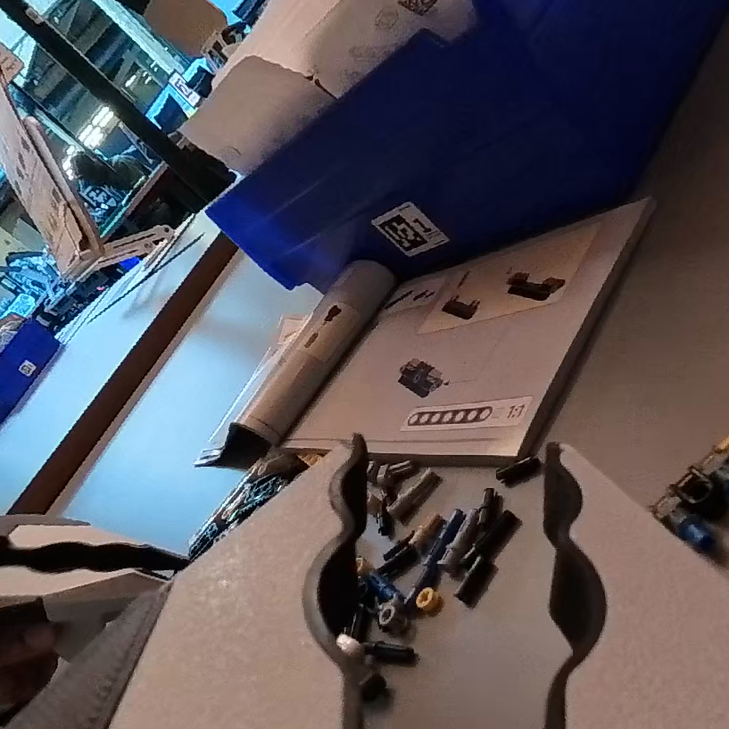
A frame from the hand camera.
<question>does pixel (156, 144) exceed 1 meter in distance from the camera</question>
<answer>yes</answer>
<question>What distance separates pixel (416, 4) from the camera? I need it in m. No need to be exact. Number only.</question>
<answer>0.30</answer>
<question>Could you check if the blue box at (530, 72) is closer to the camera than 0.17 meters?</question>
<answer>no</answer>
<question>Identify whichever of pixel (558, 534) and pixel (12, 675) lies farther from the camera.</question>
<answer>pixel (12, 675)</answer>
